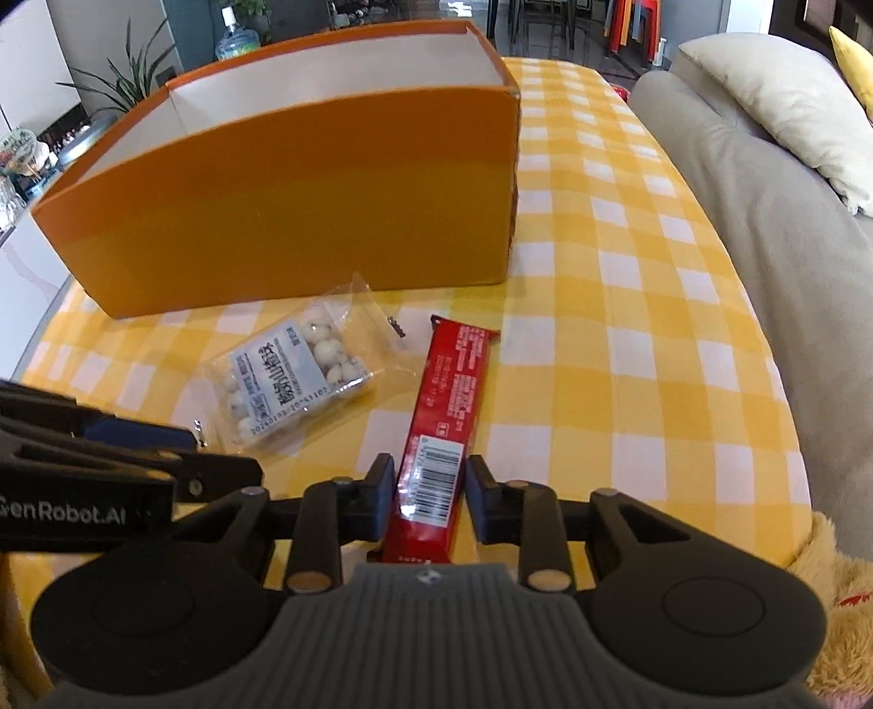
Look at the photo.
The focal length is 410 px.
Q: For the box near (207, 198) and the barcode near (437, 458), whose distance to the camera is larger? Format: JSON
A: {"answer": "box"}
